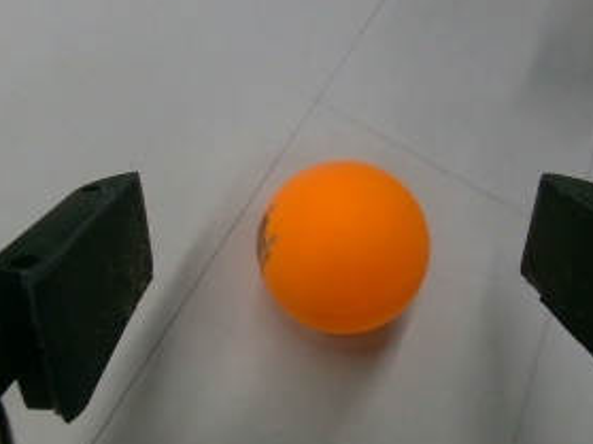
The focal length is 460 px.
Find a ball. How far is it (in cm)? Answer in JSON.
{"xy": [345, 245], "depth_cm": 9.1}
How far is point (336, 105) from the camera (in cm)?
15.1
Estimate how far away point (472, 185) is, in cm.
14.8
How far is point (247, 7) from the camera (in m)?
0.161
